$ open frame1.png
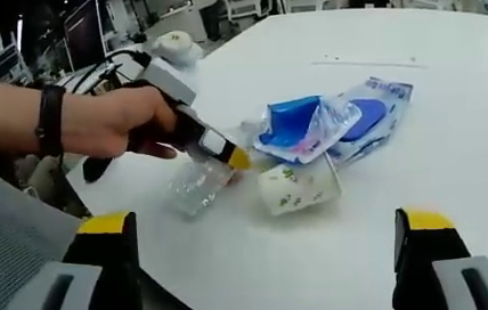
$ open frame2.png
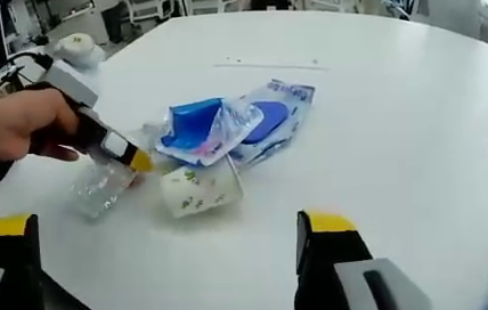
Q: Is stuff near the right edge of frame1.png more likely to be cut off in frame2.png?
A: no
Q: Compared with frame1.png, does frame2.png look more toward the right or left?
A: right
